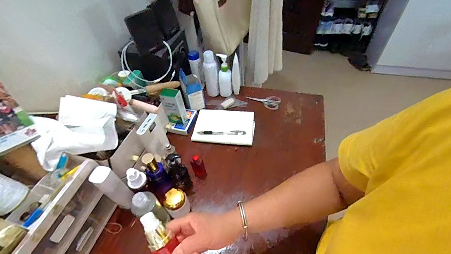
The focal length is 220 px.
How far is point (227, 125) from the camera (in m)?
0.74
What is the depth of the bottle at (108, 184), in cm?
53.9
